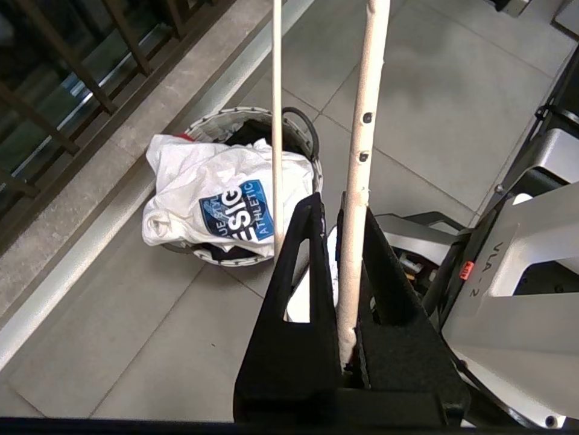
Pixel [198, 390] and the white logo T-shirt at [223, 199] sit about 61 cm from each other.
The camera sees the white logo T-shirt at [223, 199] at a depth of 83 cm.
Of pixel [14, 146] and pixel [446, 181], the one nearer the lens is pixel [14, 146].
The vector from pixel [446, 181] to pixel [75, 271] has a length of 115 cm.
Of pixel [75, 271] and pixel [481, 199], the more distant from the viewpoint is pixel [481, 199].
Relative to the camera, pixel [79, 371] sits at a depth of 110 cm.
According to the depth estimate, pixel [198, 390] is 111 cm from the camera.
